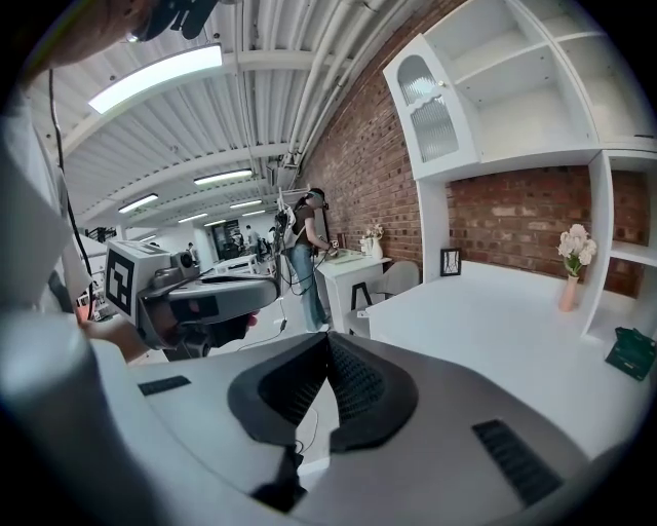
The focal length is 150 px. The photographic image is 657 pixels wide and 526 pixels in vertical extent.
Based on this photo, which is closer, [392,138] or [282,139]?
[392,138]

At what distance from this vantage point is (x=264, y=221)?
12.989 ft

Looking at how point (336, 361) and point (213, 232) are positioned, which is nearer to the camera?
point (336, 361)

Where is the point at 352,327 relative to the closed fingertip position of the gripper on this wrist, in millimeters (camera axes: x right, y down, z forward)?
(170, 439, 955)

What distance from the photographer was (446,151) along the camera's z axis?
0.44 m

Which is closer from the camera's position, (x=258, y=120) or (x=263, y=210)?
(x=258, y=120)

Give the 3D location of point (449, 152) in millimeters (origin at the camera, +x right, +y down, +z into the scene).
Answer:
(447, -399, 429)

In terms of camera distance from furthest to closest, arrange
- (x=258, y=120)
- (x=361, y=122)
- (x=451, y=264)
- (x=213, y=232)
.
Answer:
(x=213, y=232), (x=258, y=120), (x=361, y=122), (x=451, y=264)

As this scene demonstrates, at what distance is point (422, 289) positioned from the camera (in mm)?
674

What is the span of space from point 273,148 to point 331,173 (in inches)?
60.50

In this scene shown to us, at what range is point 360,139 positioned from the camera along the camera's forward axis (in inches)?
50.99

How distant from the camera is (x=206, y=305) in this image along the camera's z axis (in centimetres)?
11.0

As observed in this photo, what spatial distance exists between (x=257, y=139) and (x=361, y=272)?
9.933ft

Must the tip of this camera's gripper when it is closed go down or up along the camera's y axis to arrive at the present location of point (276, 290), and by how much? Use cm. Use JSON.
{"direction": "up", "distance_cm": 2.1}

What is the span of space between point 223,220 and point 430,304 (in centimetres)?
474.9

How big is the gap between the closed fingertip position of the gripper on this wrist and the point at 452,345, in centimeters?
45.3

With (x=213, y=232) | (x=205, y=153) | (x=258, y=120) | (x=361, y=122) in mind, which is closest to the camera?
(x=361, y=122)

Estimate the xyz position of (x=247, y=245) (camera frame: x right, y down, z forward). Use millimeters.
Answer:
(-2122, -363, 3740)

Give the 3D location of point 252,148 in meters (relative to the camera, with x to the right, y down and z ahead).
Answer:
(-1.500, -2.129, 2.436)

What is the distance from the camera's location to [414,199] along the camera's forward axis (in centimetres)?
98.4

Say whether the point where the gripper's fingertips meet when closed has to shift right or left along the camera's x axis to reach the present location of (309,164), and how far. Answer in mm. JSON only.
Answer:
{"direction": "left", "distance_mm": 416}

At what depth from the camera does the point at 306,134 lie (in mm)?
1930

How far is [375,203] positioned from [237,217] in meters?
3.85

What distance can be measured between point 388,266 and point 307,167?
284.9 centimetres

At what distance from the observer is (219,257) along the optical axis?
12.186 feet

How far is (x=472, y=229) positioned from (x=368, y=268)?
80.7 centimetres

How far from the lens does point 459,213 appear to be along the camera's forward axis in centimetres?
70.7
